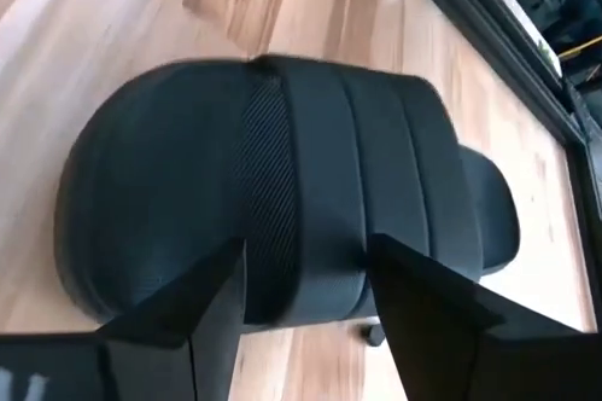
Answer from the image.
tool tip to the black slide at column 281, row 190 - 2 cm
